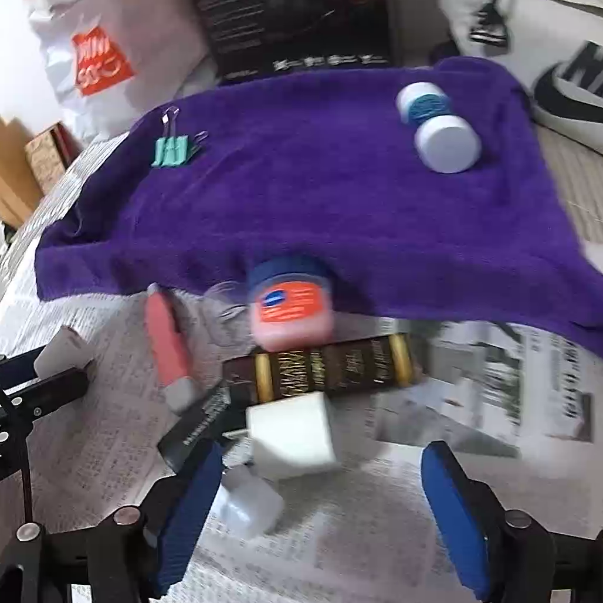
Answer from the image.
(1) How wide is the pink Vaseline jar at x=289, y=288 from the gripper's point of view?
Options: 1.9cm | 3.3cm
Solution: 3.3cm
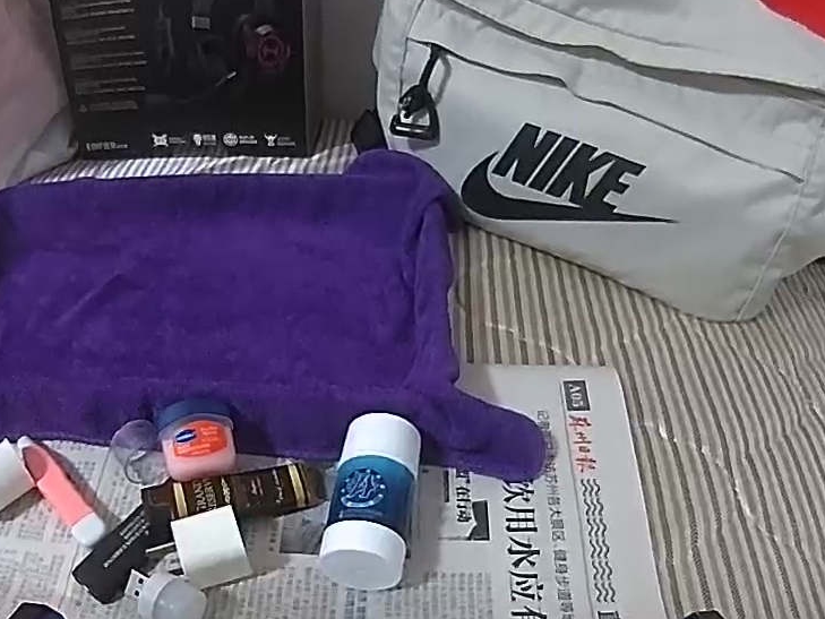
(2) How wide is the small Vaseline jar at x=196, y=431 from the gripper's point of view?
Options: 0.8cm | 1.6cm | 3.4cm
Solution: 3.4cm
